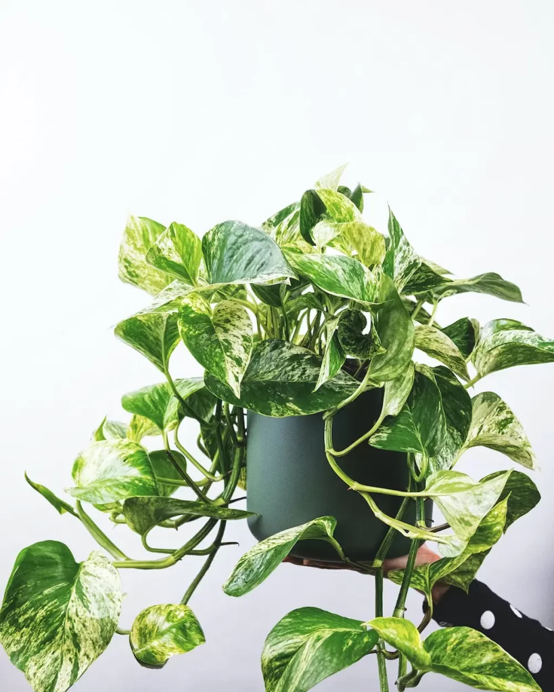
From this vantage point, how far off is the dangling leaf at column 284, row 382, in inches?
27.6
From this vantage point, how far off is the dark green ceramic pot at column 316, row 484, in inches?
28.7
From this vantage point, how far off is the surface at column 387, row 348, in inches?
26.3
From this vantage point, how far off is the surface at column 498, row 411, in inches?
29.0
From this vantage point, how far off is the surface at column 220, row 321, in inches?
26.9
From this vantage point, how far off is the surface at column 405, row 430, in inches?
27.1
